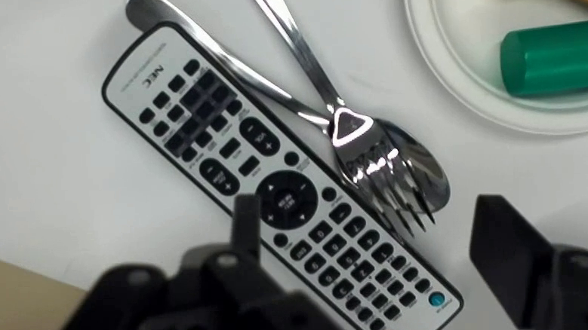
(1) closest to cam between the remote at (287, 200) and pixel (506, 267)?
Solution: Pixel (506, 267)
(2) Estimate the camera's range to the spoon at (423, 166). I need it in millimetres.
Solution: Approximately 270 millimeters
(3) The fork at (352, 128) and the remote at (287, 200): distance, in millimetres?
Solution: Approximately 48 millimeters
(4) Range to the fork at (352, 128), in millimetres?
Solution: Approximately 268 millimeters
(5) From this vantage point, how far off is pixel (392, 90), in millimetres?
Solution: Approximately 272 millimeters
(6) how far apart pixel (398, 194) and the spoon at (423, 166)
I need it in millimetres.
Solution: Approximately 18 millimeters
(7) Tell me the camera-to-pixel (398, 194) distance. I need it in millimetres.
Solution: Approximately 271 millimeters
